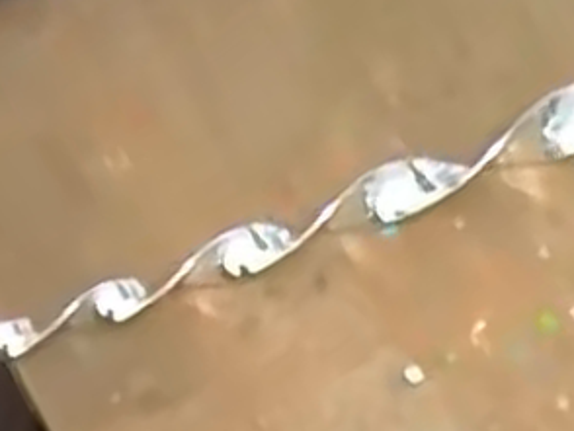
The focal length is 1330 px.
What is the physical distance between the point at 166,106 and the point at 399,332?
0.425ft

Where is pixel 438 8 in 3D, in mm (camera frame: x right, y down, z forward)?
(58, -79, 531)

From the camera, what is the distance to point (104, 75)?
0.50 metres

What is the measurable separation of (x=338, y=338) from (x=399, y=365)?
2.1 cm

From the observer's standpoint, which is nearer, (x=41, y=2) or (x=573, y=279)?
(x=573, y=279)

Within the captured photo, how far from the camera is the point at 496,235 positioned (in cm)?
45.9

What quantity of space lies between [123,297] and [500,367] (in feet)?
0.40

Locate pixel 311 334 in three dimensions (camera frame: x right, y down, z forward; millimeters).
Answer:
(8, 38, 427)

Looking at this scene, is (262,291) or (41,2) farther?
(41,2)

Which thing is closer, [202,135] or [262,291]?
[262,291]

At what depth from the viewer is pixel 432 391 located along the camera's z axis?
0.42 m

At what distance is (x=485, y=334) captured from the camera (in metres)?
0.43

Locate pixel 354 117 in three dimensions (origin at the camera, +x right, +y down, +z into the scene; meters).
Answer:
(0.025, -0.036, 0.504)

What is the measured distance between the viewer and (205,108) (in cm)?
49.8

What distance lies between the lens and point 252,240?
0.44 m

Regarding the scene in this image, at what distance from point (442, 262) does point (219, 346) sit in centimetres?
8.2

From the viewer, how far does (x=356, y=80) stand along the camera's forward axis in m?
0.51

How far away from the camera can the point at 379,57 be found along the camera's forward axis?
51.9cm

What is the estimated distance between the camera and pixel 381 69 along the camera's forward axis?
517 mm

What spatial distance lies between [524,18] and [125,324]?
210 mm

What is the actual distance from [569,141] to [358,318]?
10.2cm
